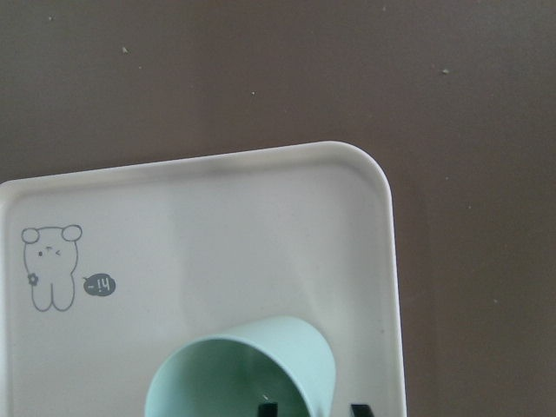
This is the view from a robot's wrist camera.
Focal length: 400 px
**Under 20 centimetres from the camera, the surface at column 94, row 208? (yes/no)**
no

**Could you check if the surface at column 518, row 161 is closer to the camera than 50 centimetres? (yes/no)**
yes

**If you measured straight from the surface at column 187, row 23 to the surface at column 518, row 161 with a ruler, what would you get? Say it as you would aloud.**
twenty-two centimetres

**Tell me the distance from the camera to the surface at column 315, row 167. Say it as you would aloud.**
twenty-three centimetres

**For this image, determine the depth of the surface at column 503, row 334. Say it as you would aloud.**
twenty centimetres

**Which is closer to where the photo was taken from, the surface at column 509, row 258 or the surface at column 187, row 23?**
the surface at column 509, row 258

